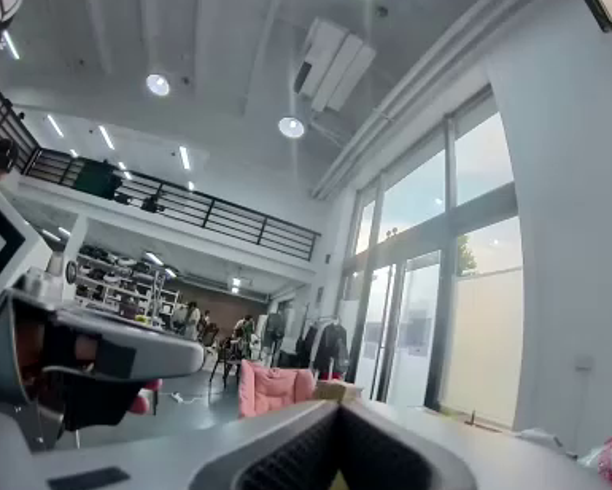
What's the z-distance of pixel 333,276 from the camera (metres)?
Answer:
About 4.376 m.
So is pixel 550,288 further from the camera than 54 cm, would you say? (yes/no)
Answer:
yes
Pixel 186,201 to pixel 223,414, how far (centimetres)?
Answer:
roughly 387.4 cm
